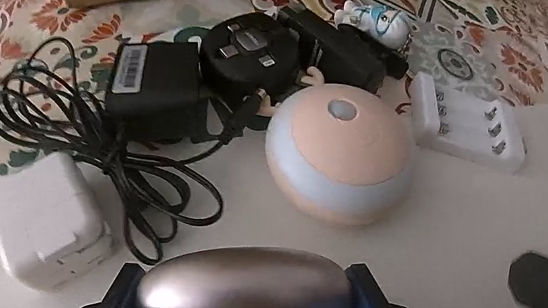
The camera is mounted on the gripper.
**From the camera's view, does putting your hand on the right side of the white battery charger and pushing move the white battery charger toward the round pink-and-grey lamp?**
Yes.

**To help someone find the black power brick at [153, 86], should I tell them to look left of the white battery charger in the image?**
Yes.

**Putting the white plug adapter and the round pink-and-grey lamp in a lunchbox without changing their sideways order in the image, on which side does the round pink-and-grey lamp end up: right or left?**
Right.

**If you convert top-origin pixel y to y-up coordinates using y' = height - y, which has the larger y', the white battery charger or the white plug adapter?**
The white battery charger.

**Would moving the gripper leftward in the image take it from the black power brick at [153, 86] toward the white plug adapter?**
Yes.

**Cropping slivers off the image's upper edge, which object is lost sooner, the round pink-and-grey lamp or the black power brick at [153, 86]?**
The black power brick.

